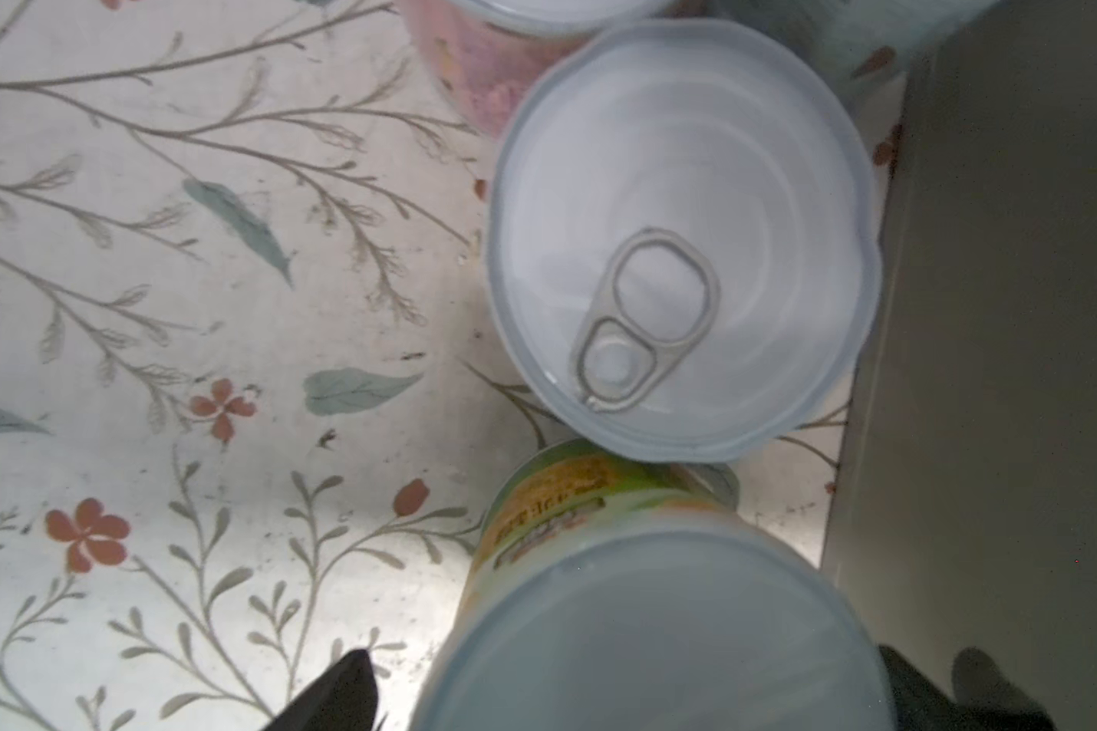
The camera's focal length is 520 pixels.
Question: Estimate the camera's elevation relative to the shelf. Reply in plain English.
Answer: It's 154 mm up.

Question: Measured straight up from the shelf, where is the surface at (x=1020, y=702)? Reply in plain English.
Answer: Its height is 68 mm.

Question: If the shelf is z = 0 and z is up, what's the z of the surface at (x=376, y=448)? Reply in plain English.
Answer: It's 0 mm up.

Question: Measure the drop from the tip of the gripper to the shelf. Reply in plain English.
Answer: The tips are 65 mm up.

